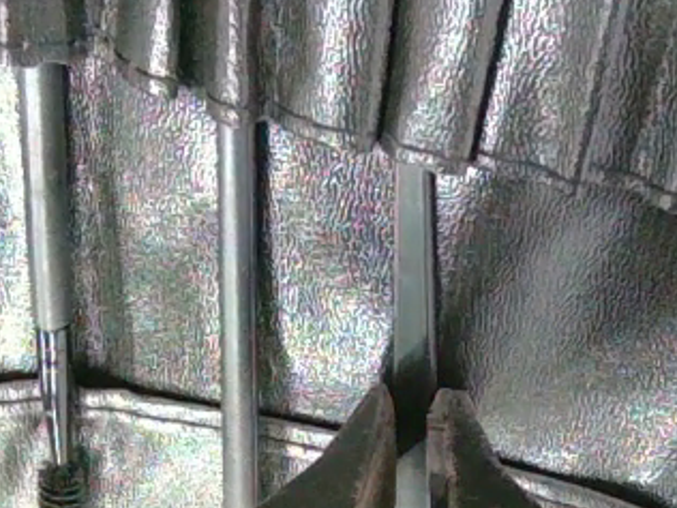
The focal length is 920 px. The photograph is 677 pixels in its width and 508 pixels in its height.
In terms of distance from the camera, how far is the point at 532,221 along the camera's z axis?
0.13 metres

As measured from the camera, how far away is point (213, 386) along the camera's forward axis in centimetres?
16.1

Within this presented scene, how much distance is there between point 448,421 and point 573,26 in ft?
0.17

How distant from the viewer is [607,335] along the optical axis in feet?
0.44

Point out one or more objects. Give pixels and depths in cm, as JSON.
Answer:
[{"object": "thin black comb", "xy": [412, 284], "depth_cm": 13.4}]

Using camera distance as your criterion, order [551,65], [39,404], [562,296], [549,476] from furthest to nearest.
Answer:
1. [39,404]
2. [549,476]
3. [562,296]
4. [551,65]

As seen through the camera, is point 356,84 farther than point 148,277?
No

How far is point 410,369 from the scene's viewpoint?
0.459ft

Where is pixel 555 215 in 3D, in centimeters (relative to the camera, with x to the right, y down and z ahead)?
(3.1, -0.5, 12.6)

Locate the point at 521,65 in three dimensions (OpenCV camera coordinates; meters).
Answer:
(0.023, -0.023, 0.112)

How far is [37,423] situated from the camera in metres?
0.18

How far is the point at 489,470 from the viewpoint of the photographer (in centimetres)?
10.2

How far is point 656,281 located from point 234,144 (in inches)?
2.45

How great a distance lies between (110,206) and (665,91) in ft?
0.29

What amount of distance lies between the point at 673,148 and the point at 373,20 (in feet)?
0.13

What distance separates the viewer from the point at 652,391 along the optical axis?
0.14m

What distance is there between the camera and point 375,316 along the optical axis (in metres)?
0.14

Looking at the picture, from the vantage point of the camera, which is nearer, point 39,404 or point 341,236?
point 341,236
